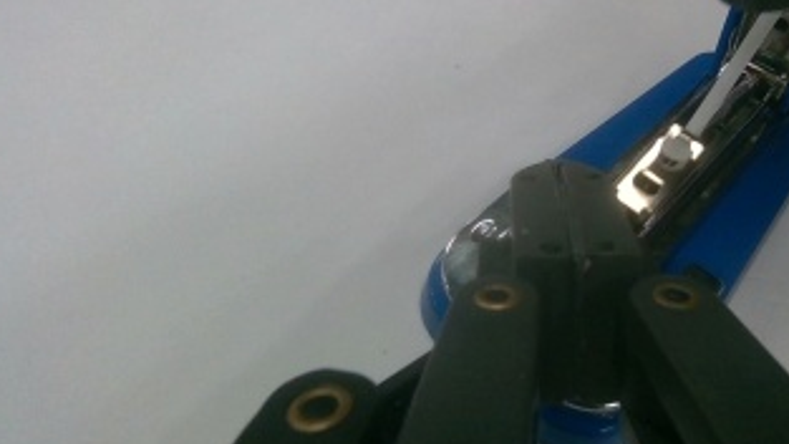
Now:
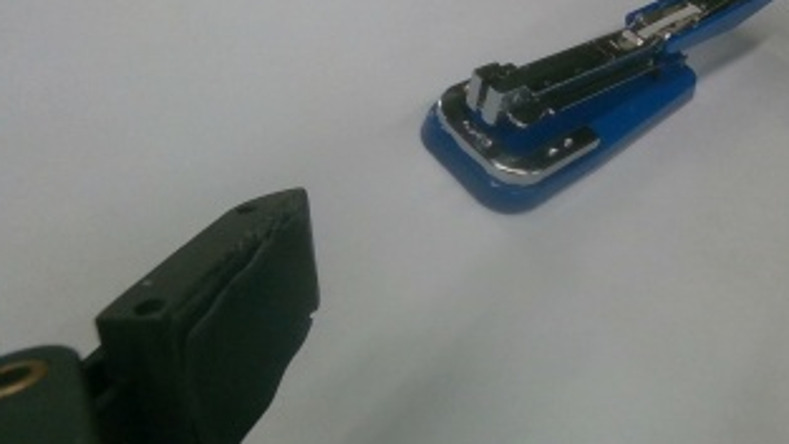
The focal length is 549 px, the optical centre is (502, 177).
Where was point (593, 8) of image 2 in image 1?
[643, 17]
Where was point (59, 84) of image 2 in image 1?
out of view
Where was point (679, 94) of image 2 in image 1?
out of view
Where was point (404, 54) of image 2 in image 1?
[380, 153]
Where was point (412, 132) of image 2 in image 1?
[407, 308]
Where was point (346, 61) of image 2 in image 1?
[291, 185]
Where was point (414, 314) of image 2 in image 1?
out of view
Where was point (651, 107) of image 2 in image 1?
[777, 187]
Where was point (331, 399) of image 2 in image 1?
out of view
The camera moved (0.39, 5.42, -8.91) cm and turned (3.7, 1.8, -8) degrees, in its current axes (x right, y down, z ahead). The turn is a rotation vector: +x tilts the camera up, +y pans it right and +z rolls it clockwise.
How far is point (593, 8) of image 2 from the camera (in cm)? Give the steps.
Same point in image 1: (643, 17)
Lens distortion: small
Corrected for the turn = (643, 17) rotated by (-3.7, -1.8, 8) degrees = (641, 75)
Parallax in y = 75 - 8 = 67 px
Pixels from centre = 75 - 177 = -102 px
Depth = (focal length * move down - pixels from centre * move ahead) / parallax = (549 * 5.42 - (-102) * (-8.91)) / 67 = (2975.58 - 908.82) / 67 = 2066.76 / 67 = 30.8 cm
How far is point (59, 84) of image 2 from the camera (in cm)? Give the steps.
Same point in image 1: out of view, so can't triangulate
Estimated depth ~ 20.1 cm
